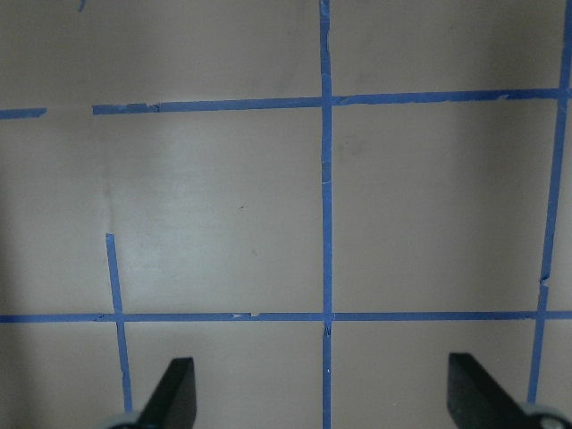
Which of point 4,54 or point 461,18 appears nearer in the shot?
point 461,18

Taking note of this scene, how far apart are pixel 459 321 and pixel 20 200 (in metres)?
0.516

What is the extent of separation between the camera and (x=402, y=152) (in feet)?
1.426

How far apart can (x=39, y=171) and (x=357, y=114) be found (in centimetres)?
35.4

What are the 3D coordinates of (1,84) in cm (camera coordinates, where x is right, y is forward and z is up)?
(-30.8, 44.4, 14.0)

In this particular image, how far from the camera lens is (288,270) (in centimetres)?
46.8

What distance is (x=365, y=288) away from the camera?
0.467 m

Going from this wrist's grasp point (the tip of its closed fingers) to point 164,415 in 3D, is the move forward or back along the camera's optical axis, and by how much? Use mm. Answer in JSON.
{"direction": "back", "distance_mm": 49}

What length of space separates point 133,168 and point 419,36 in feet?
1.073

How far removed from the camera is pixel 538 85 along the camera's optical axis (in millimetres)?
414

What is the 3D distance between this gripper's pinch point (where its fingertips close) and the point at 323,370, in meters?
0.356

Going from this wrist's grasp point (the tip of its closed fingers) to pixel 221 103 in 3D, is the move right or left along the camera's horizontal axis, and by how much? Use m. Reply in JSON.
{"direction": "left", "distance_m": 0.081}

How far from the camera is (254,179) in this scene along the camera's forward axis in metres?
0.449

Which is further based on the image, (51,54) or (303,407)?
(303,407)

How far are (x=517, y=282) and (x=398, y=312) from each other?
134 mm

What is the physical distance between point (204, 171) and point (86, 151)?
13.1cm

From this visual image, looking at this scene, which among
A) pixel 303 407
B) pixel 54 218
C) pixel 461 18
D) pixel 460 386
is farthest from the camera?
pixel 303 407

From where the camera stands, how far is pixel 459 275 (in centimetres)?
45.9

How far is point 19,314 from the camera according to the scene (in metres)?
0.498

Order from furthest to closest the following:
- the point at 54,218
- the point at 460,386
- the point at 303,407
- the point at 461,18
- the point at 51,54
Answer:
the point at 303,407 → the point at 54,218 → the point at 51,54 → the point at 461,18 → the point at 460,386

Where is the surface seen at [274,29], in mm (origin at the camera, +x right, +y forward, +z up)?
(-13, 417, 185)

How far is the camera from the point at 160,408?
11.3cm

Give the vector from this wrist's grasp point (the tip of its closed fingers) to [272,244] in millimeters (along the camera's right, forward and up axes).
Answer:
(-29, 303, 24)

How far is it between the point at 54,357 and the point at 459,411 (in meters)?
0.518

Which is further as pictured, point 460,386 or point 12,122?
point 12,122

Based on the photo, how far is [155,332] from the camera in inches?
19.39

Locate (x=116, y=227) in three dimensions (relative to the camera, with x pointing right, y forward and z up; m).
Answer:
(-0.193, 0.469, -0.015)
